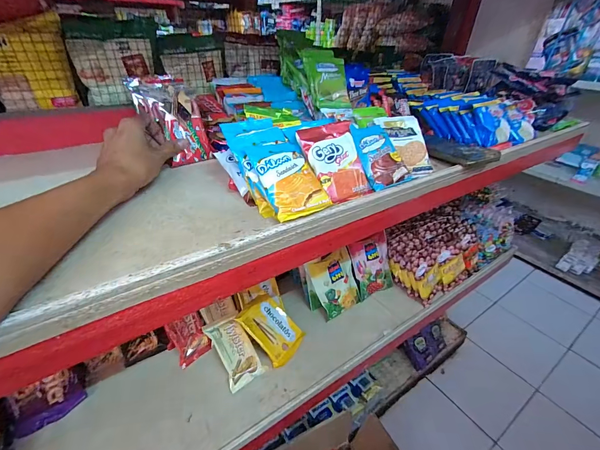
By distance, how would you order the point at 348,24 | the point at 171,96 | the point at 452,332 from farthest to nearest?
the point at 452,332
the point at 348,24
the point at 171,96

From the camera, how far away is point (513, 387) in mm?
1034

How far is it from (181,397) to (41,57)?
0.602 metres

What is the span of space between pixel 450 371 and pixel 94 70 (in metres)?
1.338

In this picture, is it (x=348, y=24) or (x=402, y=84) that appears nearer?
(x=402, y=84)

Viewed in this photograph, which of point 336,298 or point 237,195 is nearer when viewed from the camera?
point 237,195

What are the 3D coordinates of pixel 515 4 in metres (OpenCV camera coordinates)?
(0.596, -0.610, 0.827)

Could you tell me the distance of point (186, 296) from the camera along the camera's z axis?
27.8 centimetres

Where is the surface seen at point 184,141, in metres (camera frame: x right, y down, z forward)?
(-0.166, -0.120, 0.430)

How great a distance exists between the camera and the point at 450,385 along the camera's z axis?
3.519ft

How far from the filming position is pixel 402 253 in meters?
0.743

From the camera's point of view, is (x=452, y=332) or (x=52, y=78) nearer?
(x=52, y=78)

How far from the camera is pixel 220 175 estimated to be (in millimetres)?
422

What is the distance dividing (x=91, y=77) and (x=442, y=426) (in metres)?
1.422

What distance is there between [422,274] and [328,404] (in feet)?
1.548

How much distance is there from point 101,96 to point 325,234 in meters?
0.465

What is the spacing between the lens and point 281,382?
578mm

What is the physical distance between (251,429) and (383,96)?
67.3 centimetres

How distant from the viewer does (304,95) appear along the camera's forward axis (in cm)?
58.2

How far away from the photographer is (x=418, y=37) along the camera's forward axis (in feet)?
2.834

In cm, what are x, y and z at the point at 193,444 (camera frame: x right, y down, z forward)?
(-17.6, 36.2, 49.4)

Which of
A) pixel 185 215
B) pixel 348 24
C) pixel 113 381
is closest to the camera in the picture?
pixel 185 215

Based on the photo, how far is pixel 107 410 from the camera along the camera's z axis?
52.9cm
